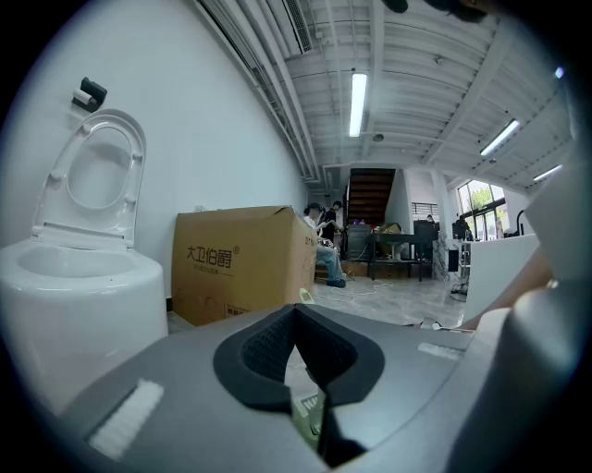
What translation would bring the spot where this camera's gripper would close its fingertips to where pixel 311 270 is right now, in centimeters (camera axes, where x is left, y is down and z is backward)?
(-7.8, 13.8, -64.8)

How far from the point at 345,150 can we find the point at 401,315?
3.40m

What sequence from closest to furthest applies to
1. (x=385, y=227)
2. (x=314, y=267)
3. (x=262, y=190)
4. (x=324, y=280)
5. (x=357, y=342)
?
(x=357, y=342), (x=314, y=267), (x=262, y=190), (x=324, y=280), (x=385, y=227)

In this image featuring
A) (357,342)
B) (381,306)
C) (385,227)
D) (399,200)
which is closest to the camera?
(357,342)

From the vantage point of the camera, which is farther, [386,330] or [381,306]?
[381,306]

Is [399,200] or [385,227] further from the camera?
[399,200]

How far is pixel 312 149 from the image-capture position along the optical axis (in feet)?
8.29

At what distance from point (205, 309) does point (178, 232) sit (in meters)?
0.49

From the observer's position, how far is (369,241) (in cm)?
257.7

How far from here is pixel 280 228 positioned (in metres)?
0.52

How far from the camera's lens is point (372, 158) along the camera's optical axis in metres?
2.83

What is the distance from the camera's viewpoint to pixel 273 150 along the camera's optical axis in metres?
2.00

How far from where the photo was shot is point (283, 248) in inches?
20.08

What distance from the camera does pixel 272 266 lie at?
1.674 feet

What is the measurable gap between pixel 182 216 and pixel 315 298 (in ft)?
4.29

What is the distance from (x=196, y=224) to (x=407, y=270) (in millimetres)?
3475

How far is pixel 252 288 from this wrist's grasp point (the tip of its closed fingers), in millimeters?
473

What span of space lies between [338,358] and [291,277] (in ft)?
1.54

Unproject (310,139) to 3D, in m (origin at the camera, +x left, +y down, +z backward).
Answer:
(-0.271, -1.784, -2.282)

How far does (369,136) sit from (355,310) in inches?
114.56

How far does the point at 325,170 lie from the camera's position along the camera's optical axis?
3.37m

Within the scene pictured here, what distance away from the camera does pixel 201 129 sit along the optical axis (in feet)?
2.62

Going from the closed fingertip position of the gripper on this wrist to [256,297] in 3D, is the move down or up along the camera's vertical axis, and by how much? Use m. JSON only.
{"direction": "down", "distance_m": 0.187}

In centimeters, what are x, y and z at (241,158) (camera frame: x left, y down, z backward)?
(57.5, -83.1, -132.6)

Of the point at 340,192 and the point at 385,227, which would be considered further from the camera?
the point at 340,192

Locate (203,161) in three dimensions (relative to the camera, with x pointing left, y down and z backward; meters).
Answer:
(0.712, -0.577, -0.883)

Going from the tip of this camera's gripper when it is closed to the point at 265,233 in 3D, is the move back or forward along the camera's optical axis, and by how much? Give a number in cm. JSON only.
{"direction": "forward", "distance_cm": 41.9}
